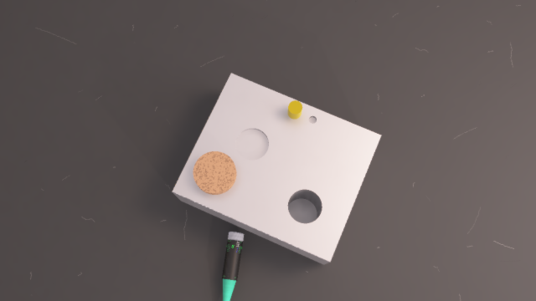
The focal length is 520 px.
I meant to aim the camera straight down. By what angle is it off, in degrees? 15
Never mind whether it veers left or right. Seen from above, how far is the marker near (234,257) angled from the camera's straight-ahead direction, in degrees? 7
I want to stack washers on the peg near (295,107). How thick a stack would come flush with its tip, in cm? 2
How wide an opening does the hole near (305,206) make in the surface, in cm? 4
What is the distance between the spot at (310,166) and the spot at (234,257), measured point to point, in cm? 14
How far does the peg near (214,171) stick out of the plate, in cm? 1
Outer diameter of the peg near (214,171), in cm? 5
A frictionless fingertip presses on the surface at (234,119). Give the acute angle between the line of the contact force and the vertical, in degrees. 0
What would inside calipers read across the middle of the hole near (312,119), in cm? 1
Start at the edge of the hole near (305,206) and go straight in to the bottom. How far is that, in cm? 6
